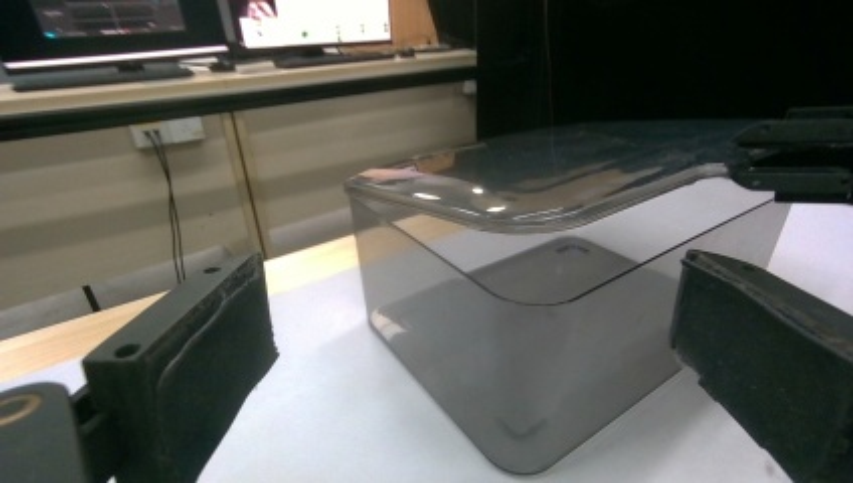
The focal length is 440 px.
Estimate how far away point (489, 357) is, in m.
0.18
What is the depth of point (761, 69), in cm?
100.9
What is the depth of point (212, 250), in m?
1.38
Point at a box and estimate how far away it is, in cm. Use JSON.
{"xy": [540, 250], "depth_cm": 39.3}
